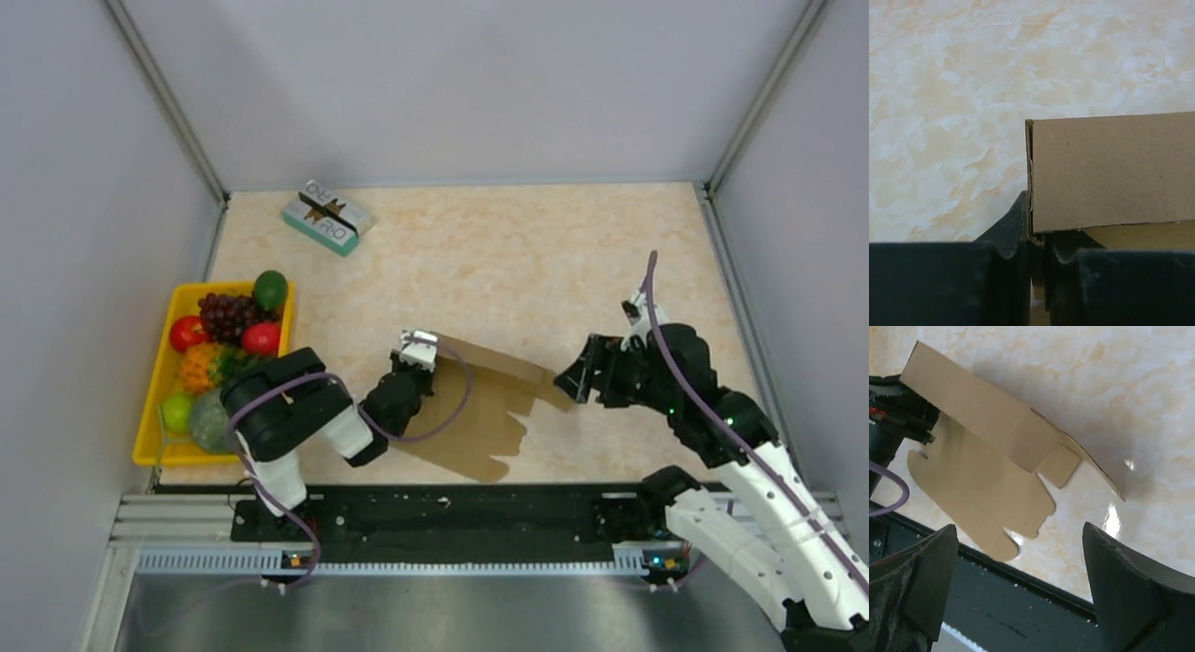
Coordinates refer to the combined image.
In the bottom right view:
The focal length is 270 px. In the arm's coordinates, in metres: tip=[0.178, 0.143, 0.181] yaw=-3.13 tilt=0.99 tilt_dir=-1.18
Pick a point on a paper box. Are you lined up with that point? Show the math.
Paper box: at (979, 469)
Spot straight below the gripper: (1099, 512)
Gap right in the picture ≈ -0.169 m
Gap up in the picture ≈ 0.056 m
Picture right, in the arm's axes = (cos(yaw), sin(yaw)) = (cos(-3.13), sin(-3.13)) = (-1.000, -0.012)
Picture up, in the arm's axes = (-sin(yaw), cos(yaw)) = (0.012, -1.000)
Move = gap right × picture right + gap up × picture up = -0.169 × (-1.000, -0.012) + 0.056 × (0.012, -1.000) = (0.170, -0.054) m
New position = tip + move = (0.178, 0.143) + (0.170, -0.054) = (0.348, 0.089) m
Distance to move = √(0.170² + (-0.054)²) = 0.178 m
Lined up (within 0.02 m)? 0.178 ≥ 0.02, so no
